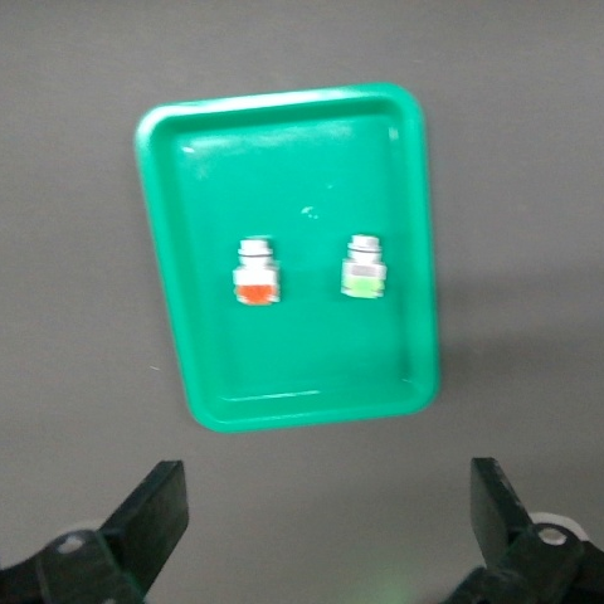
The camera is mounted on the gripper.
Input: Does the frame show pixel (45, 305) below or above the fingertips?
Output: above
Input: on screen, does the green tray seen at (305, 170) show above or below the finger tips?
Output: above
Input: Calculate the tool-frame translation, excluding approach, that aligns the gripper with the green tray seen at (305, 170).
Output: left 46mm and up 169mm
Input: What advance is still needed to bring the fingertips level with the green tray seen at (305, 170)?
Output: 334mm
